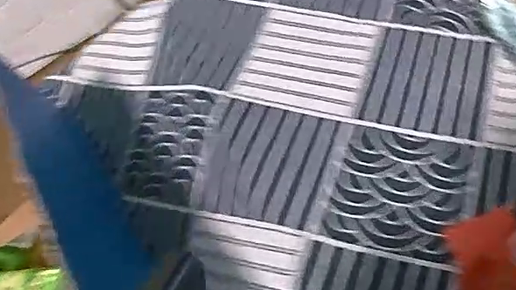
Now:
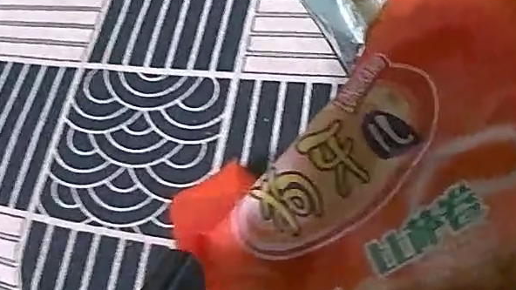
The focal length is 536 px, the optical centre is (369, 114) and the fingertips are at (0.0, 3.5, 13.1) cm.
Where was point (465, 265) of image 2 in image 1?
out of view
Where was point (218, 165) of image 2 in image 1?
[472, 209]
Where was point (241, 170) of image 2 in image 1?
[507, 211]
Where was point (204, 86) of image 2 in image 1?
[455, 149]
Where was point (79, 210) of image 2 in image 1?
[356, 235]
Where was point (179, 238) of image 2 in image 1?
[461, 258]
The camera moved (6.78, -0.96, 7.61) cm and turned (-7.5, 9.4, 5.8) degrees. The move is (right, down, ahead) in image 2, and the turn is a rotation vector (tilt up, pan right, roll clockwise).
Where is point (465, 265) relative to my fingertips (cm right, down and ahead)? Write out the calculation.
Match in image 1: out of view, so can't triangulate
Depth by eye ≈ 13.5 cm
Right of the camera ≈ 2.5 cm
Down from the camera ≈ 4.0 cm
Offset = (right, down, depth) − fingertips = (2.5, 4.0, 13.5) − (0.0, 3.5, 13.1) = (2.5, 0.5, 0.4) cm
If I closed now, would that point be between the fingertips? maybe
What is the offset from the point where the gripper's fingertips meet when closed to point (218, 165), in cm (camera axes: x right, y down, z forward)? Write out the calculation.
Match in image 1: (472, 209)
Lens distortion: small
Corrected for the turn = (472, 209) rotated by (7.5, -9.4, -5.8) degrees = (387, 131)
Disparity in x = 387 − 218 = 169 px
Pixels from centre = 387 − 369 = 18 px
Depth = (focal length × move right − pixels from centre × move ahead) ÷ disparity = (536 × 6.78 − 18 × 7.61) ÷ 169 = (3634.08 − 136.98) ÷ 169 = 3497.1 ÷ 169 = 20.7 cm
Right of the camera ≈ -6.0 cm
Down from the camera ≈ 2.0 cm
Offset = (right, down, depth) − fingertips = (-6.0, 2.0, 20.7) − (0.0, 3.5, 13.1) = (-6.0, -1.5, 7.6) cm
If I closed now, would that point be between the fingertips? no
